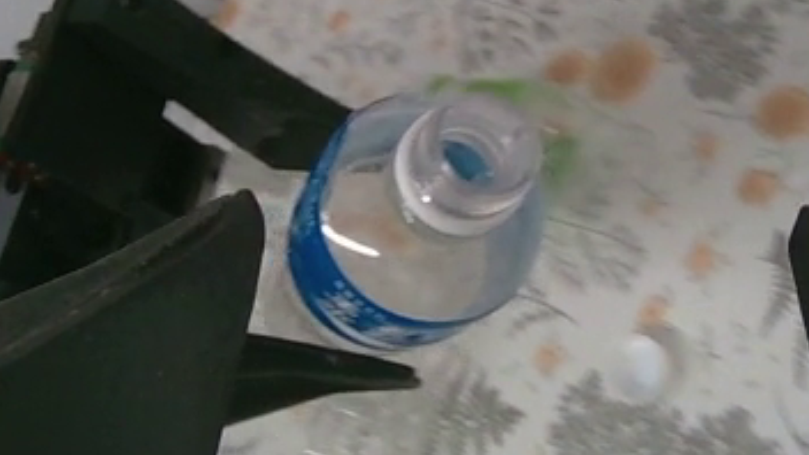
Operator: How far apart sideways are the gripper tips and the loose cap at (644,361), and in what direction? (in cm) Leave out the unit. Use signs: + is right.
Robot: +5.2
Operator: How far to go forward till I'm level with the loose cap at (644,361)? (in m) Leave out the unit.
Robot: 0.098
